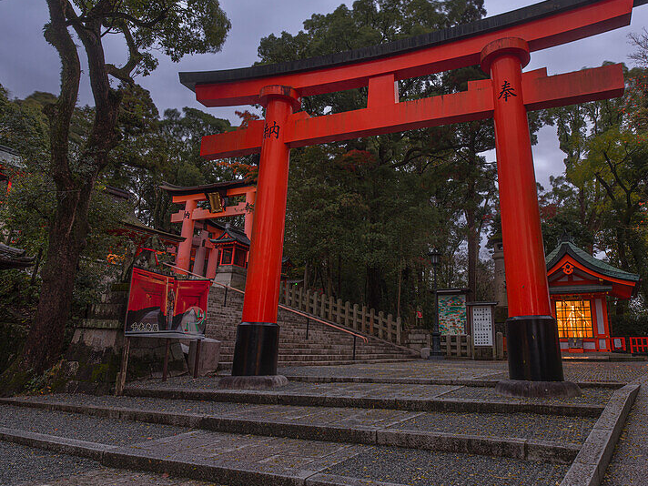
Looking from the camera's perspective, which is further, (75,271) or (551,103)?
(75,271)

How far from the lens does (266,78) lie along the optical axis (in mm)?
7723

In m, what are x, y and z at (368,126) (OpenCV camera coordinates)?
(0.73, -1.85, 6.69)

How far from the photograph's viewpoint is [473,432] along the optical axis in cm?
357

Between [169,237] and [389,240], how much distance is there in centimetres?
951

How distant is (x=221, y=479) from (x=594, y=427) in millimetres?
2865

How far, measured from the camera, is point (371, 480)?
2780mm

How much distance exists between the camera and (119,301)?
7.26m

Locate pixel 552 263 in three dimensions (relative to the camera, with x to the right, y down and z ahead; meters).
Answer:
(7.46, 0.66, 13.14)

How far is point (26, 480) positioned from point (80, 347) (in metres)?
4.12

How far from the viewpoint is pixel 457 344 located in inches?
570

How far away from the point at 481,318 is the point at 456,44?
9.90 m

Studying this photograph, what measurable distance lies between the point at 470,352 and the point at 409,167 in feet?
26.3

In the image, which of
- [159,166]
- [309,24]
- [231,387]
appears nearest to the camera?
[231,387]

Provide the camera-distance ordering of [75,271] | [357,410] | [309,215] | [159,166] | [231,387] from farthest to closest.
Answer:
[309,215] → [159,166] → [75,271] → [231,387] → [357,410]

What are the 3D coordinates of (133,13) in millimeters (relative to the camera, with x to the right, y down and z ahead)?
(-3262, -4041, 7939)

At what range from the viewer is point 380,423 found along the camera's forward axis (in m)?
4.10

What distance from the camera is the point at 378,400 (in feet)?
16.3

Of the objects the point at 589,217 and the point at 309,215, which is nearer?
the point at 309,215

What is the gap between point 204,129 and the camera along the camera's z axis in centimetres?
2842

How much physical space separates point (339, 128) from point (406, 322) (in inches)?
554

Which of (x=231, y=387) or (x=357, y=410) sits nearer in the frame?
(x=357, y=410)

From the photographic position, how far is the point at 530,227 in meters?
5.17
